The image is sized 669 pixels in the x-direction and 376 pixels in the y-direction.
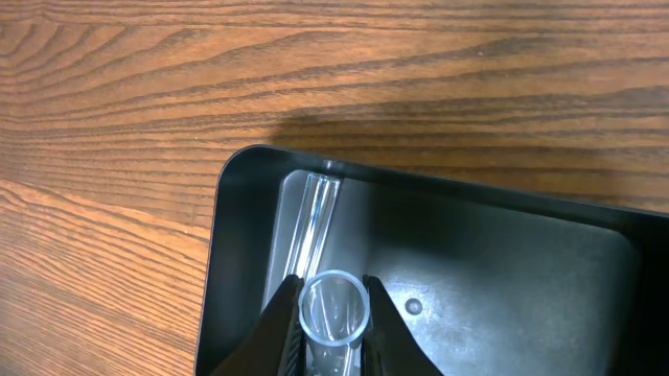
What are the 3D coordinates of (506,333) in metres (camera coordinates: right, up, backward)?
(0.079, -0.066, -0.157)

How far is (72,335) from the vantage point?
25.8cm

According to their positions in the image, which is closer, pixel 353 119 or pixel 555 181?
pixel 555 181

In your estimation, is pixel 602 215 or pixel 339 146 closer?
pixel 602 215

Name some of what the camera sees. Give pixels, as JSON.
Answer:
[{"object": "upright clear test tube", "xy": [333, 308]}]

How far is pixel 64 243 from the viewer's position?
25.8 centimetres

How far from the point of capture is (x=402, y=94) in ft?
0.560

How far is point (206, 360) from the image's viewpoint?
0.166m

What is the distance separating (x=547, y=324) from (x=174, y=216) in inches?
8.50

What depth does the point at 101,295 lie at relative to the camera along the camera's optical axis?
0.246 metres

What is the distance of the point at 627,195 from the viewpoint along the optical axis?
0.141 metres

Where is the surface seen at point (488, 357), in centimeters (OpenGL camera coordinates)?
(7.3, -7.9, -16.0)

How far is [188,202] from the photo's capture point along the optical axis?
0.712ft

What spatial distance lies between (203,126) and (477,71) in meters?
0.159

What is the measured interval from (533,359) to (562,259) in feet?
0.157

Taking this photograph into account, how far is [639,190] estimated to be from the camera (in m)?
0.140

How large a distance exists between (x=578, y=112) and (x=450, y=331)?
11.5cm

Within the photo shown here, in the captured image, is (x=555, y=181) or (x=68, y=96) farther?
(x=68, y=96)
